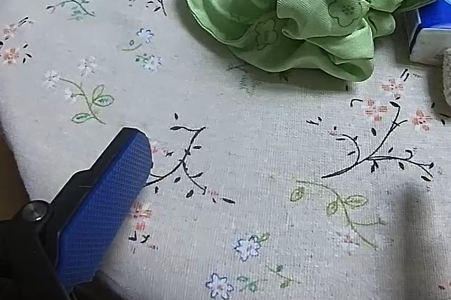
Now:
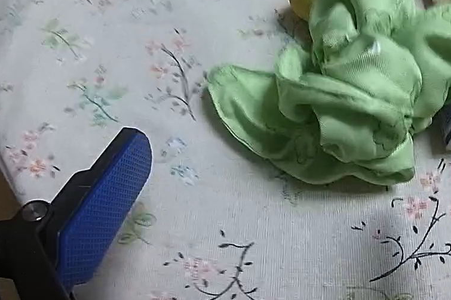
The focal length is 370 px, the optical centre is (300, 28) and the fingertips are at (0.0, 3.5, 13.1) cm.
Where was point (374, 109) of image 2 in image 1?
out of view
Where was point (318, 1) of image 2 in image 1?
out of view
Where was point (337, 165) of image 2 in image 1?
[295, 49]
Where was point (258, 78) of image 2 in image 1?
out of view
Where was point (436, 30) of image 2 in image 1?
out of view
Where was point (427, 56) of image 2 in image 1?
out of view
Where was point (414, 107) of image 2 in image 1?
out of view
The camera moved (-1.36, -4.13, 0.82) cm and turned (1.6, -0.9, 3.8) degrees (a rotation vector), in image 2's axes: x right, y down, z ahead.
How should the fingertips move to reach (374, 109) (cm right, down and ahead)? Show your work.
Same point in image 1: out of view, so can't triangulate
Depth by eye ≈ 11.6 cm
Right of the camera = (x - centre x) · depth / focal length = (374 - 300) · 11.6 / 370 = 2.3 cm
Down from the camera = (y - centre y) · depth / focal length = (109 - 28) · 11.6 / 370 = 2.5 cm
Offset = (right, down, depth) - fingertips = (2.3, 2.5, 11.6) - (0.0, 3.5, 13.1) = (2.3, -1.0, -1.5) cm
Between the fingers? maybe
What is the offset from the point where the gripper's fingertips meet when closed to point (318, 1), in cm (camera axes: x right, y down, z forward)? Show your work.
Same point in image 1: out of view, so can't triangulate
Depth by eye ≈ 16.8 cm
Right of the camera = (x - centre x) · depth / focal length = (318 - 300) · 16.8 / 370 = 0.8 cm
Down from the camera = (y - centre y) · depth / focal length = (1 - 28) · 16.8 / 370 = -1.2 cm
Offset = (right, down, depth) - fingertips = (0.8, -1.2, 16.8) - (0.0, 3.5, 13.1) = (0.8, -4.7, 3.7) cm
Between the fingers? no
